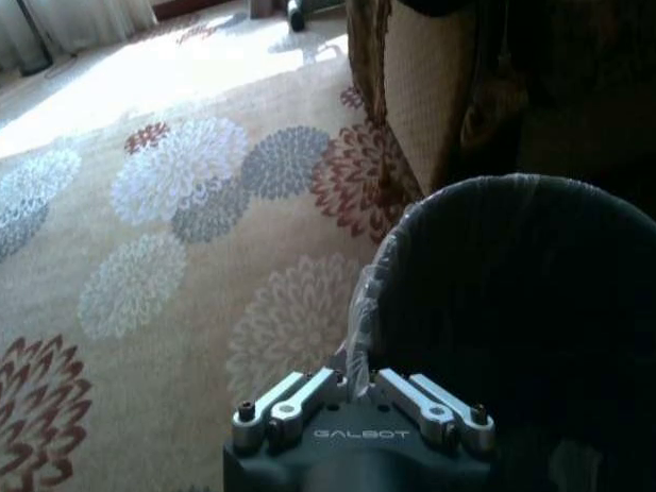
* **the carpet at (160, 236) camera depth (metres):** 1.56
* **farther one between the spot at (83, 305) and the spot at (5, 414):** spot at (83, 305)
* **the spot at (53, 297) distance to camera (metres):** 1.36
